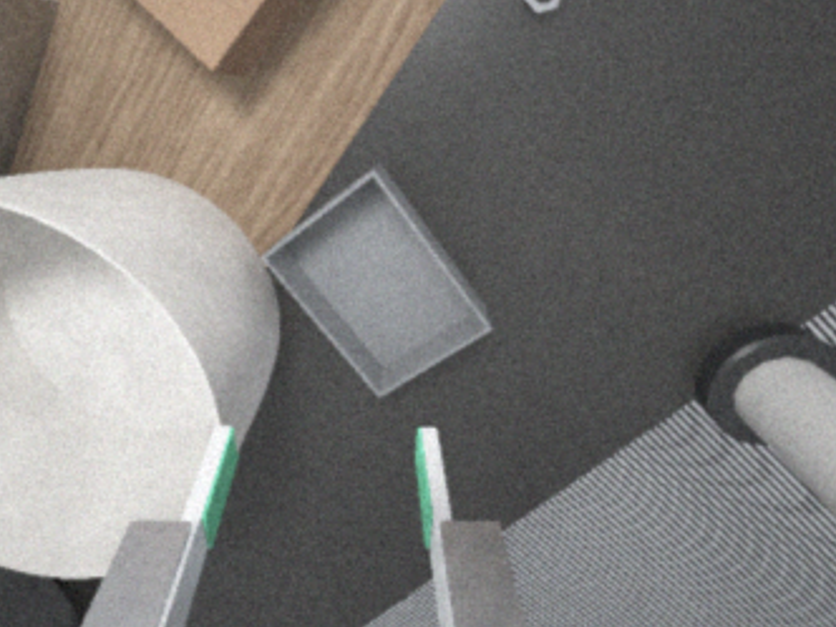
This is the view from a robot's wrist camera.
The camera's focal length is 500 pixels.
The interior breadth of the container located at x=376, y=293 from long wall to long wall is 9 centimeters.
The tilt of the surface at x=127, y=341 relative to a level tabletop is 0°.
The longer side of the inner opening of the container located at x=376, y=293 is 12 centimeters.
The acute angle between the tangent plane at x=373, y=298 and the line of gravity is 90°.
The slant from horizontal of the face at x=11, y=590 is 0°.
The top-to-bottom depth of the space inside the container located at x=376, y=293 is 4 centimeters.
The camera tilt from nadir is 24°.
